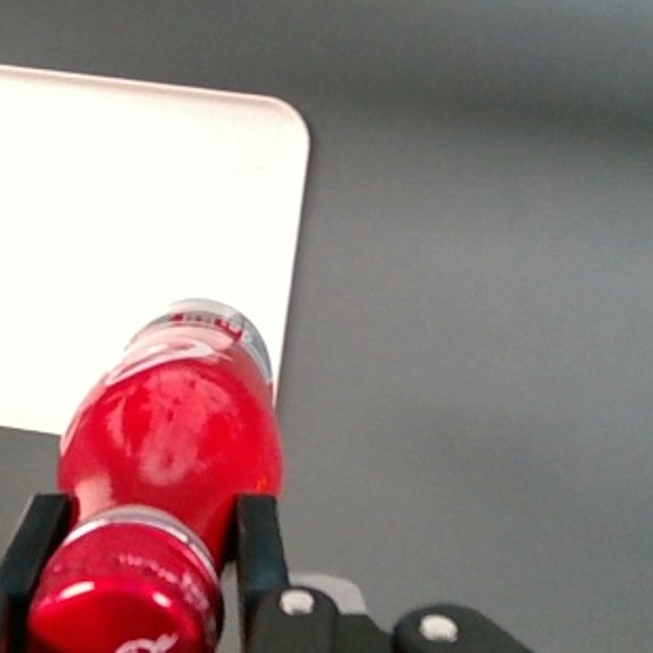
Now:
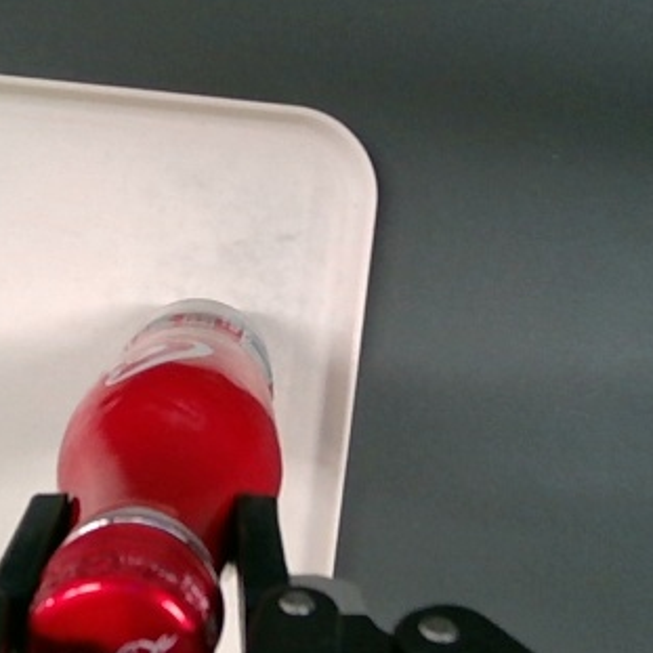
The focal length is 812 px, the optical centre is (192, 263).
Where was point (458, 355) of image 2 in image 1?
[352, 239]
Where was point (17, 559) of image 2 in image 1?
on the gripper
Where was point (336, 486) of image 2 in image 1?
[283, 309]
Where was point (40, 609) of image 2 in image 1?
on the gripper
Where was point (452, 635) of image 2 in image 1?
on the gripper
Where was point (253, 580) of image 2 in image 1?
on the gripper
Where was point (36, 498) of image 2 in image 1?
on the gripper
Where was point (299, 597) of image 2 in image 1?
on the gripper
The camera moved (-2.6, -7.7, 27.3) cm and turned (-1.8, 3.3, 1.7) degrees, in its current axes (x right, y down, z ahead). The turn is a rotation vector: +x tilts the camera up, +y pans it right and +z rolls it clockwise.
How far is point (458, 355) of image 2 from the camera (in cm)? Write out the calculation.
Match in image 1: (352, 239)
Lens distortion: small
Corrected for the turn = (352, 239) rotated by (1.8, -3.3, -1.7) degrees = (303, 210)
Parallax in x = 303 - 458 = -155 px
Pixels from centre = 303 - 192 = 111 px
Depth = (focal length * move right - pixels from centre * move ahead) / parallax = (812 * (-2.6) - 111 * 27.3) / (-155) = (-2111.2 - 3030.3) / (-155) = -5141.5 / (-155) = 33.2 cm
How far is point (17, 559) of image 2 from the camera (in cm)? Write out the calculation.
Match in image 1: it moves with the camera, so can't triangulate
Depth ≈ 12.6 cm
